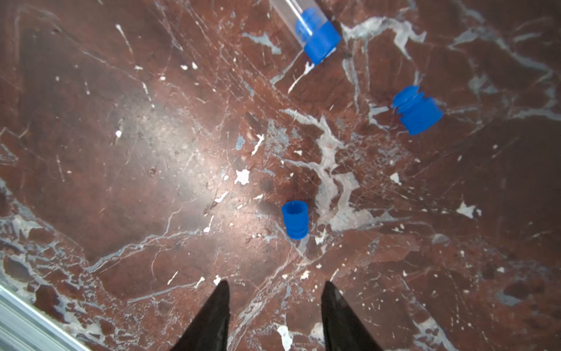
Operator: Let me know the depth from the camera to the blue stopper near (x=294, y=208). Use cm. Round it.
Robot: The camera is 12 cm from the blue stopper near (x=294, y=208).
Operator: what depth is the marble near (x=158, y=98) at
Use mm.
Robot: Roughly 118 mm.
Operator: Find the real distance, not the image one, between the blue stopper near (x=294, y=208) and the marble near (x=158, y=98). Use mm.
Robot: About 103 mm apart.
